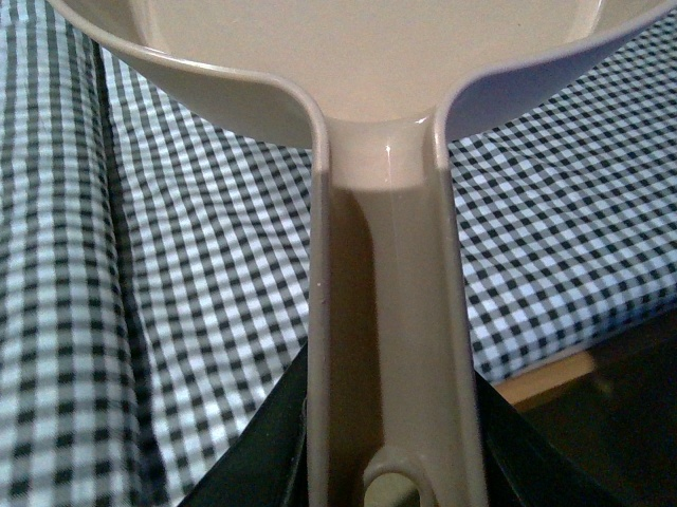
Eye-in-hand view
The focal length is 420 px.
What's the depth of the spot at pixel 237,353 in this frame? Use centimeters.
37.0 cm

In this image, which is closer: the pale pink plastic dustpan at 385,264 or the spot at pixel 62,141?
the pale pink plastic dustpan at 385,264

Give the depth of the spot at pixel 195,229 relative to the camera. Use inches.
17.5 in

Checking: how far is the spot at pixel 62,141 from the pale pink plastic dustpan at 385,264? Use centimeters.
45.3 cm

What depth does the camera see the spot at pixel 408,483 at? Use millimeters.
76 mm

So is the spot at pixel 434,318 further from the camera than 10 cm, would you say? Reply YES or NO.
NO

